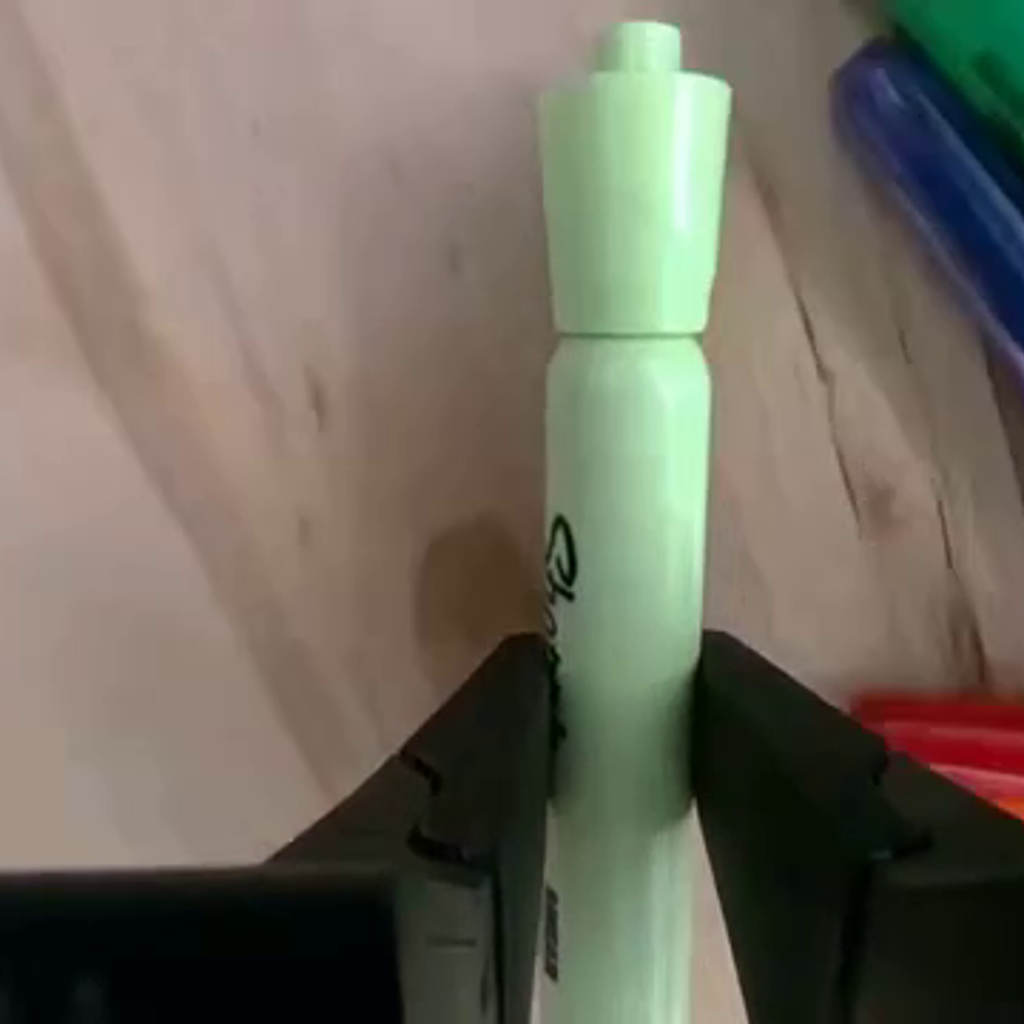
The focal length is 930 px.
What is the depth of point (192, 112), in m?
0.101
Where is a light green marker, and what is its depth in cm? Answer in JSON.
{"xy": [630, 123], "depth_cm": 7.7}
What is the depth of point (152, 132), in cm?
10.2
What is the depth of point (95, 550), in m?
0.115
